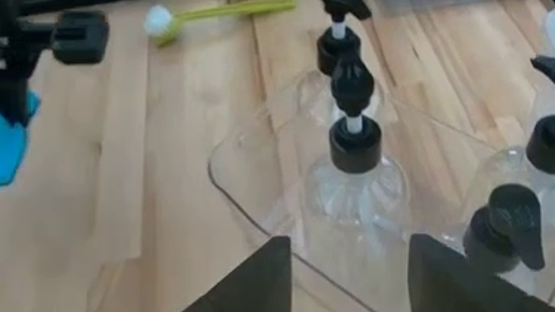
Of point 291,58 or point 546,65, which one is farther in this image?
point 291,58

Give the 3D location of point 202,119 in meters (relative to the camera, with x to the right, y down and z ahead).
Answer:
(-0.081, -0.040, 0.537)

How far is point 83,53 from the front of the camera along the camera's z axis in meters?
0.367

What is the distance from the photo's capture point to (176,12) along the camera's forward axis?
26.21 inches

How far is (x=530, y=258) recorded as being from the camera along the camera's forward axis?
20.0 cm

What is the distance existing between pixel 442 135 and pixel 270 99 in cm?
19.1

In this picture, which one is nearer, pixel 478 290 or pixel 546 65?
pixel 478 290

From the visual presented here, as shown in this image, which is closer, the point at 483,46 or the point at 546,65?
the point at 546,65

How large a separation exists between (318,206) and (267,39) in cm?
34.8

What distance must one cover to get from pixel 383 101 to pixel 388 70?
0.167 feet

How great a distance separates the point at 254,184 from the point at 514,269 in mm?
280

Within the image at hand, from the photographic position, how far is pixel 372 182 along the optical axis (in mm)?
290

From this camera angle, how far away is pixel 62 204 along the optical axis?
1.593 feet

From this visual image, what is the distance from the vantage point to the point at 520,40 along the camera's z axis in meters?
0.564

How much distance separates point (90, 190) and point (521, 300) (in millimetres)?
479

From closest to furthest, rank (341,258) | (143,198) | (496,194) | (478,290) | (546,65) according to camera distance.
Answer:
(478,290)
(496,194)
(546,65)
(341,258)
(143,198)

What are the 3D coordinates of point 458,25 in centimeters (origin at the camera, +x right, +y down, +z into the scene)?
(22.7, -16.3, 59.1)

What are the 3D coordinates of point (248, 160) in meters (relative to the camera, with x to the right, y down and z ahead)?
(-0.028, 0.005, 0.495)

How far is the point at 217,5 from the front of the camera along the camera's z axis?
0.666 m

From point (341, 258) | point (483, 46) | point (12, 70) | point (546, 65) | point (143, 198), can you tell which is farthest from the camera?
point (483, 46)

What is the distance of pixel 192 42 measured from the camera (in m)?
0.624

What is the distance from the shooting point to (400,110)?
51.6cm

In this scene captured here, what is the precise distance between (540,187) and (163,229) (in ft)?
1.060
